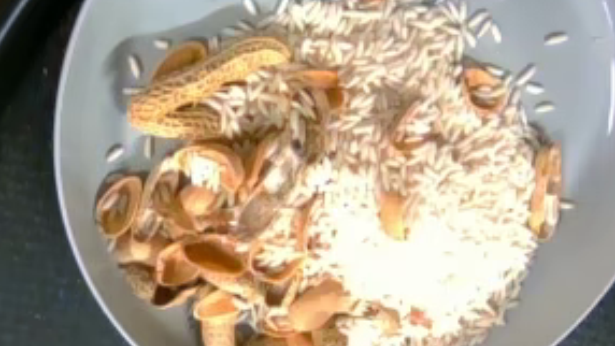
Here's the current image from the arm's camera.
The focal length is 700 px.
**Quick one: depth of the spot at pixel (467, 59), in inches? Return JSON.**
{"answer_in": 8.9}

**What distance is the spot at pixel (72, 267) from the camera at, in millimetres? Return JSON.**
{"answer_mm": 213}

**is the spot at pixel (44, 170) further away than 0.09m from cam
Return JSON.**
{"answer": true}

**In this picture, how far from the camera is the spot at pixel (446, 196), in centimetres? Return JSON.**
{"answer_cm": 22.0}

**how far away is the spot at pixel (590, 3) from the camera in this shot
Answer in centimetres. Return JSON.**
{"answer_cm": 23.1}

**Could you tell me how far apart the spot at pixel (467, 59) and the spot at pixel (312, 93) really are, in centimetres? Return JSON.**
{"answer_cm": 5.4}

